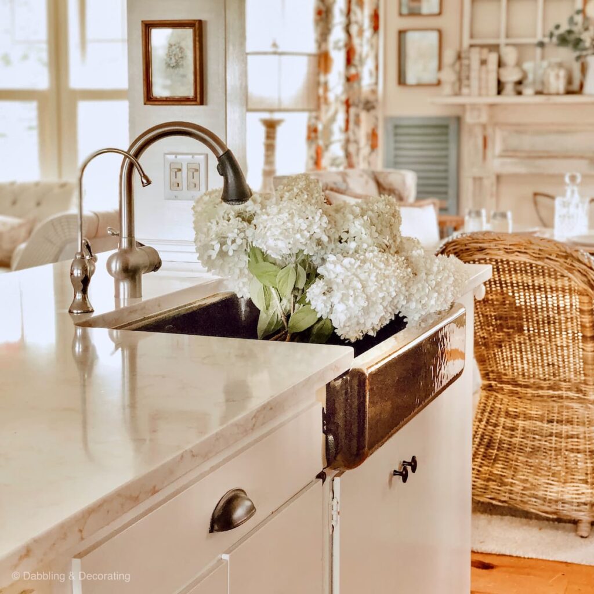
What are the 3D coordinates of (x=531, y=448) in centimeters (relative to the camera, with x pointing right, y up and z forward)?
(75, -49, 291)

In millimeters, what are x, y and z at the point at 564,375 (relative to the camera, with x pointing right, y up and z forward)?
(834, -243, 2809)

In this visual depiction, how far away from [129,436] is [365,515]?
0.60 metres

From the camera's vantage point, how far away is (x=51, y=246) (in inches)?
166

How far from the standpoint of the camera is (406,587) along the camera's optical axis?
65.5 inches

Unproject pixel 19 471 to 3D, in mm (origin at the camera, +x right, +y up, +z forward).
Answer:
(-255, -160, 827)

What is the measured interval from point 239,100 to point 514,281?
3.25 feet

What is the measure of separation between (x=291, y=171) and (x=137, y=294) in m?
5.16

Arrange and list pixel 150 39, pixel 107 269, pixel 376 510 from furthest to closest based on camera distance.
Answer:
pixel 150 39, pixel 107 269, pixel 376 510

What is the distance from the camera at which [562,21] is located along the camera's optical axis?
689 cm

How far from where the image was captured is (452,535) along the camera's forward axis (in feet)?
6.65

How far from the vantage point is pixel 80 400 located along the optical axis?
3.48 feet

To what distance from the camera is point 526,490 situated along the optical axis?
2.86m

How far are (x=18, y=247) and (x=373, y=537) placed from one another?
181 inches

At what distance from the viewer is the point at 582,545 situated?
2781mm

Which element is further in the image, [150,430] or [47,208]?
[47,208]

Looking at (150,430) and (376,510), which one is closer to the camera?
(150,430)

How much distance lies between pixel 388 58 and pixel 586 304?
197 inches

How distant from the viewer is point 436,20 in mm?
7098

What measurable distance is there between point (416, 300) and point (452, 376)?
27 cm

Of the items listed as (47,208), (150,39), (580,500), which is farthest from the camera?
(47,208)

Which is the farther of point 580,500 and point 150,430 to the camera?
point 580,500

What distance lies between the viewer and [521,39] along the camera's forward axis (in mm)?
6957
